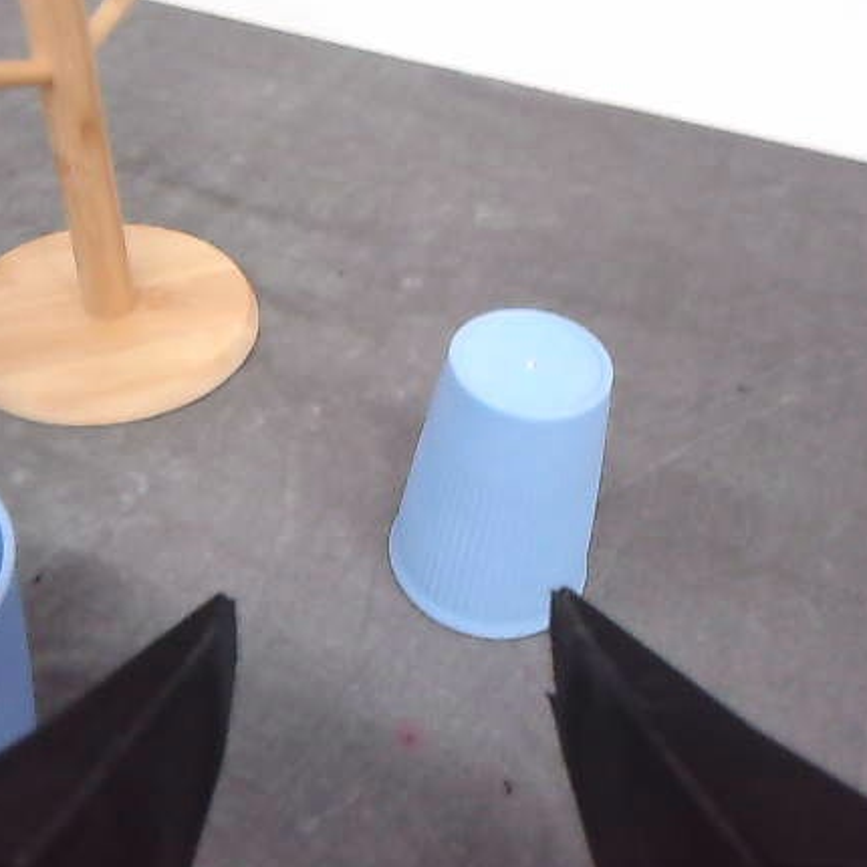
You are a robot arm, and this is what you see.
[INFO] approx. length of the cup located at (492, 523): 5.0 in
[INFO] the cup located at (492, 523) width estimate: 2.7 in
